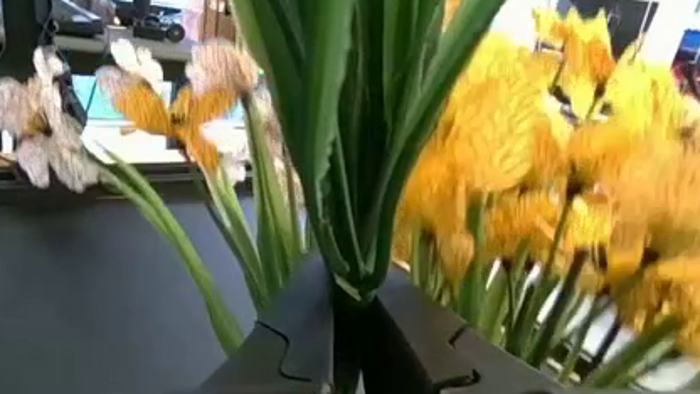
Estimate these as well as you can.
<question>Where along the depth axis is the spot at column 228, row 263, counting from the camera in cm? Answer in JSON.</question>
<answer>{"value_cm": 60.1}</answer>
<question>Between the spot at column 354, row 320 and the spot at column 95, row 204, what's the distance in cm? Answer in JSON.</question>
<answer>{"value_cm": 64.2}</answer>
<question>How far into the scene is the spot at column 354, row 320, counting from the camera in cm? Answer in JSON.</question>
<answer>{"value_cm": 9.8}</answer>
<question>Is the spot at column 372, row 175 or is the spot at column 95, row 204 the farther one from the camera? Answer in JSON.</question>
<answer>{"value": "spot at column 95, row 204"}</answer>
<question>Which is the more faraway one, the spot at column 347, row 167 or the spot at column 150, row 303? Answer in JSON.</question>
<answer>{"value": "spot at column 150, row 303"}</answer>
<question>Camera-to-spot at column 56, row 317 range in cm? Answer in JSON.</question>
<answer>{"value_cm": 44.2}</answer>
